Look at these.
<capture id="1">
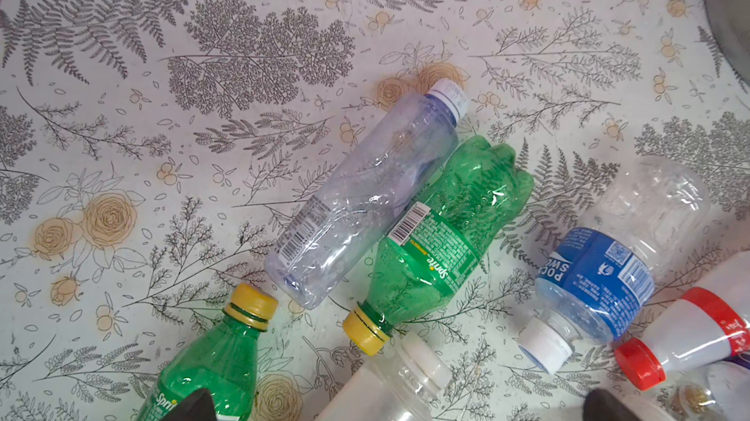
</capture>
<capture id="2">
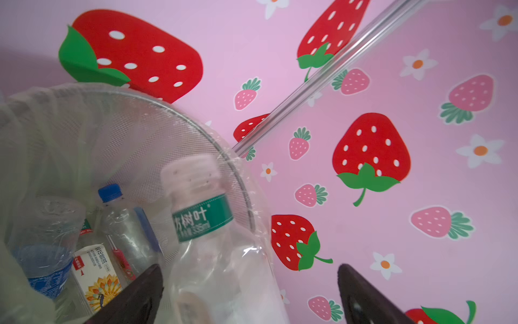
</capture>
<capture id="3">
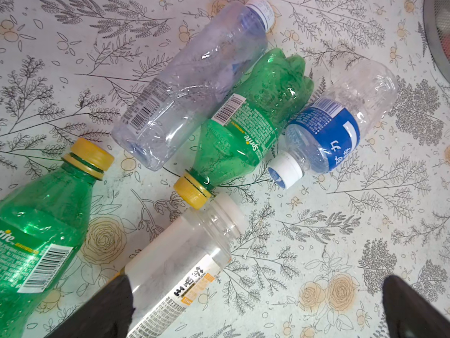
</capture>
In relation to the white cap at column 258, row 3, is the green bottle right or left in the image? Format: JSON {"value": "left"}
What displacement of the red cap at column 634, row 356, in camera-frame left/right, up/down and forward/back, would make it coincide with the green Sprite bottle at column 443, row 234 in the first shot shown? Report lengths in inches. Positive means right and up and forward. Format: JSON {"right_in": -5.6, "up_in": 3.3, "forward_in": -1.2}
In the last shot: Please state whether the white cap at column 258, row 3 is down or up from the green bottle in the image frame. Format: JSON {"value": "up"}
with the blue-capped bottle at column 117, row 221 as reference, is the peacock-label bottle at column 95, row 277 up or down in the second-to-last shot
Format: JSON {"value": "down"}
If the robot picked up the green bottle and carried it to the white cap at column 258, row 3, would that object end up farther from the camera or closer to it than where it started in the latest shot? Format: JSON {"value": "farther"}
